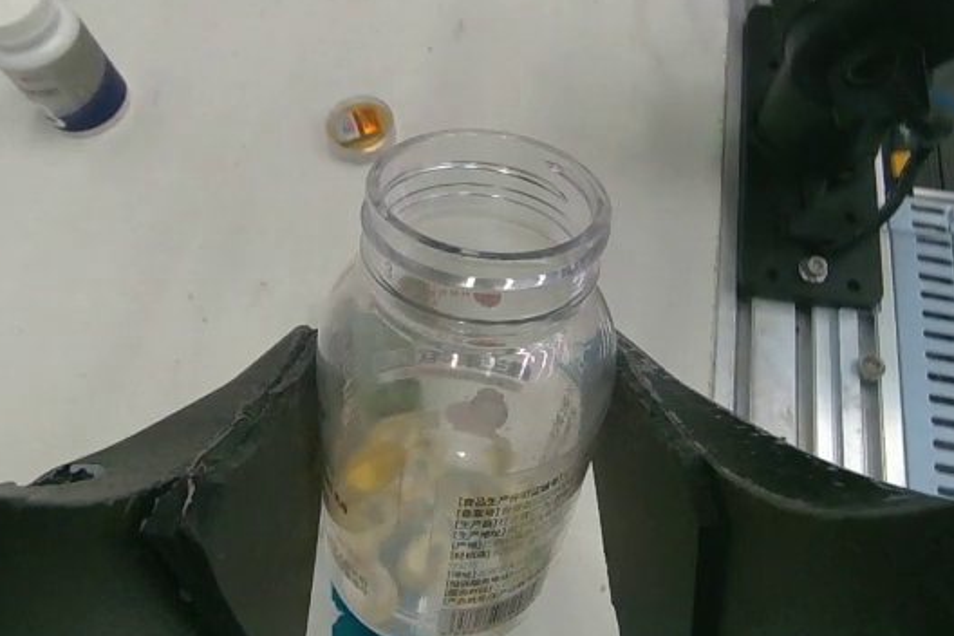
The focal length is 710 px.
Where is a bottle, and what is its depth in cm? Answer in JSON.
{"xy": [42, 46], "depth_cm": 37.4}
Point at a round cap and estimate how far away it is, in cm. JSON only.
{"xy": [15, 9], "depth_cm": 36.2}
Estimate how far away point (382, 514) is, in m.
0.111
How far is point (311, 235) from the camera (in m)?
0.391
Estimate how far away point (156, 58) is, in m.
0.456
